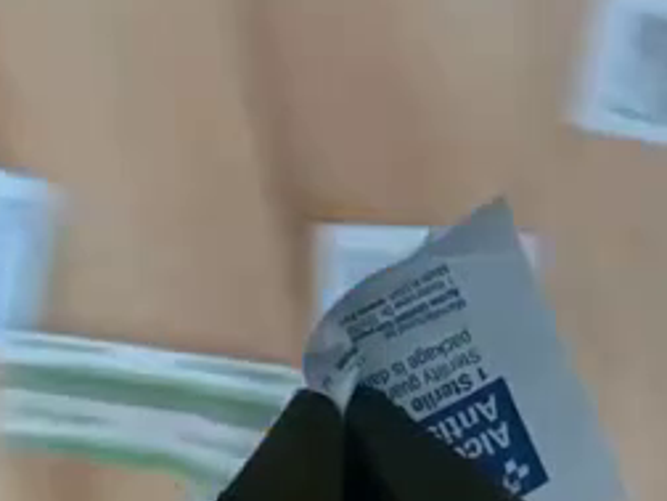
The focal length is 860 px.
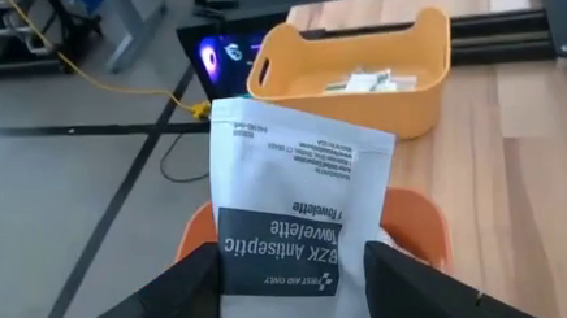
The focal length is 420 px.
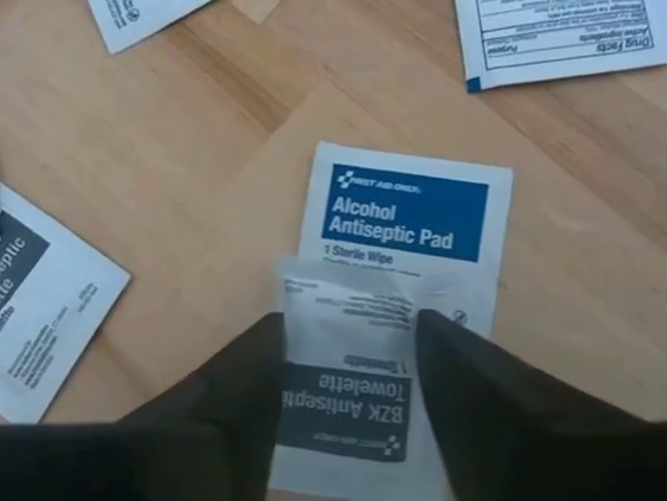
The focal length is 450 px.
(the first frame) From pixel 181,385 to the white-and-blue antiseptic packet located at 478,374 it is twelve centimetres.
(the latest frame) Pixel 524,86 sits twelve centimetres from the camera.
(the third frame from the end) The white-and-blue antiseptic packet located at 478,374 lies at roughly twelve centimetres from the camera.
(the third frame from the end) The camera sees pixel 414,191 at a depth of twenty-one centimetres.
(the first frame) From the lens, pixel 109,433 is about twenty-three centimetres away.
